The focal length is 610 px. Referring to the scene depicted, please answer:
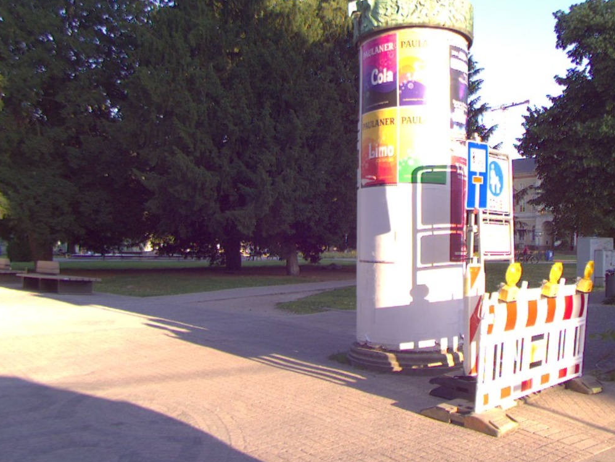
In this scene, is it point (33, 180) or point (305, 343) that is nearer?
point (305, 343)

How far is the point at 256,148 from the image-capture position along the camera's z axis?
21.3m

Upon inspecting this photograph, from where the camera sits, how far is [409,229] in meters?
7.00

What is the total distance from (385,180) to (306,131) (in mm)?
13547

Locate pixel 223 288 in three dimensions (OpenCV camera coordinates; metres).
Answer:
(-2.32, 1.55, 17.14)

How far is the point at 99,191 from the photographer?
26.2 m

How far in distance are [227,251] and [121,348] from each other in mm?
25467

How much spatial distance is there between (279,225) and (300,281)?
1.93 m

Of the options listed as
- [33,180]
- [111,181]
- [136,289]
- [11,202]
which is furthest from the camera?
[111,181]

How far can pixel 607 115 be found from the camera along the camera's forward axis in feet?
77.2

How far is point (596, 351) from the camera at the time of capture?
8.19m

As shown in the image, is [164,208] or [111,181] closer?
[164,208]

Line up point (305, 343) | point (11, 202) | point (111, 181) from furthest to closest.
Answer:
1. point (111, 181)
2. point (11, 202)
3. point (305, 343)

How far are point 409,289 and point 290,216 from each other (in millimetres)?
13243

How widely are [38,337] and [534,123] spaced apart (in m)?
22.6

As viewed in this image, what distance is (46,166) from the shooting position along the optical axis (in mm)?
26290

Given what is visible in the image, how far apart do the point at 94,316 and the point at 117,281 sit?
10.5 m

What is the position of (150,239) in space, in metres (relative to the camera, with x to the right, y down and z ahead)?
(-9.47, 0.50, 37.45)

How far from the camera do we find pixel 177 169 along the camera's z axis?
66.0ft

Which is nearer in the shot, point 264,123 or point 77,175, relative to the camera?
point 264,123

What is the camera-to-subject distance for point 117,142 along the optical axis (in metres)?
26.1

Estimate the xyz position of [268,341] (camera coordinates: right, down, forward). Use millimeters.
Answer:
(-545, 1488, 8531)

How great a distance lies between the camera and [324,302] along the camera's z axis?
13.5 metres
